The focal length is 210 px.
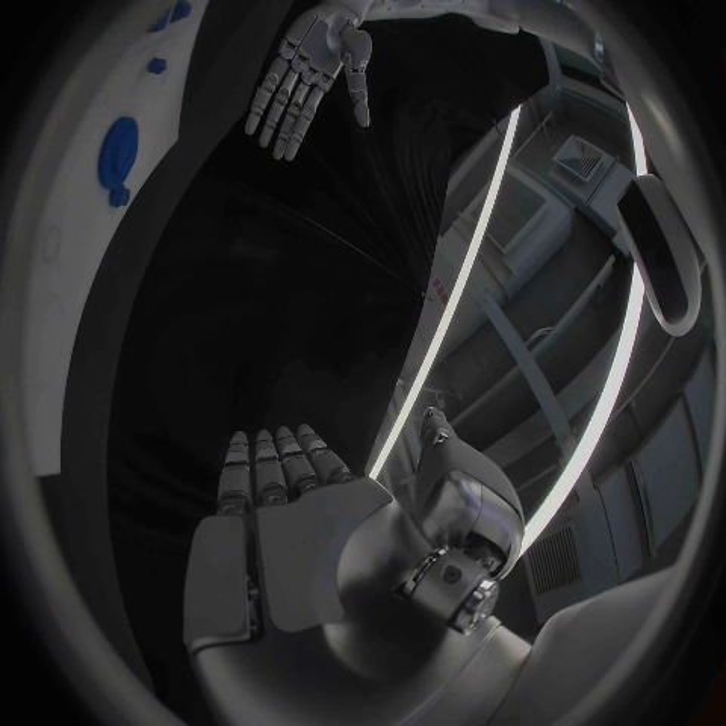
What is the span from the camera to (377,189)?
0.810 metres

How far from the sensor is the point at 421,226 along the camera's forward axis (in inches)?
42.70

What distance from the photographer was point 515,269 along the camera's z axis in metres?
1.699

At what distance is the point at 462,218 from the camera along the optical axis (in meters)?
2.290

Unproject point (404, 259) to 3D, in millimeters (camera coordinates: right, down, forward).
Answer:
(260, -466, 1078)

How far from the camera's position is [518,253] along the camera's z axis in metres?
1.653

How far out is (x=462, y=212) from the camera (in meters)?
2.266

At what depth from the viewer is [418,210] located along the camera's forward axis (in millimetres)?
1033

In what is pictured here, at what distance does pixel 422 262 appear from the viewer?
1.189 meters

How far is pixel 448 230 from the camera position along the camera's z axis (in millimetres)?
2444

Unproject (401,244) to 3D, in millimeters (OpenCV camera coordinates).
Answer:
(233, -512, 1020)
